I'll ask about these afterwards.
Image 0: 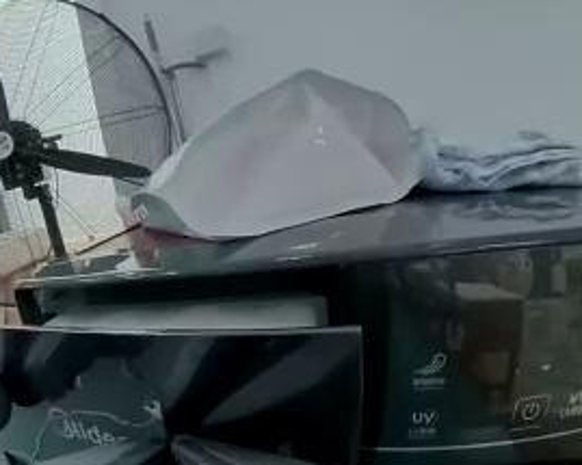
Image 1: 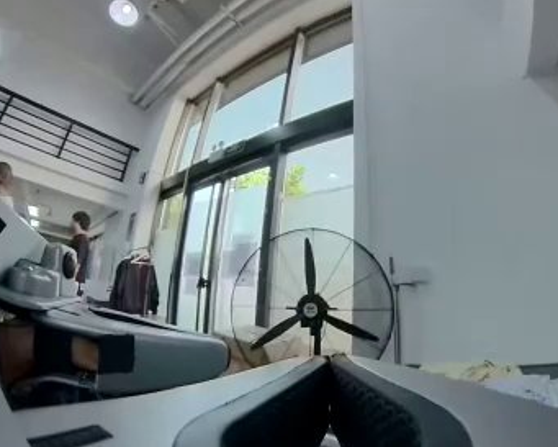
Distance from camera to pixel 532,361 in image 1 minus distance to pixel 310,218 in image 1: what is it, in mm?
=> That's about -1355 mm.
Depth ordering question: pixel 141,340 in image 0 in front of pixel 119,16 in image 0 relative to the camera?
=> Yes.
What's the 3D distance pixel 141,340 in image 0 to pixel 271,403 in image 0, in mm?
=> Just about 48 mm.
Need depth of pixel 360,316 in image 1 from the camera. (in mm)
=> 1046 mm, roughly.
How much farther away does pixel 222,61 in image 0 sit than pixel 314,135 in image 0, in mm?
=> It's 592 mm farther away.
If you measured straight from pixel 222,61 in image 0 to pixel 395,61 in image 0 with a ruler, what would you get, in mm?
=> Estimated: 415 mm.
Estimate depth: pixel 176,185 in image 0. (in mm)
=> Pixel 176,185 in image 0 sits about 148 mm away.
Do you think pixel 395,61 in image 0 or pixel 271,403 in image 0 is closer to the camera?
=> Looks like pixel 271,403 in image 0.
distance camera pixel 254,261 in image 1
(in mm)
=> 2203 mm, roughly.
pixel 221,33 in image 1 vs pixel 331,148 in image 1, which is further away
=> Pixel 221,33 in image 1, I'd say.
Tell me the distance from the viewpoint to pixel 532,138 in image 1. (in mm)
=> Around 798 mm.
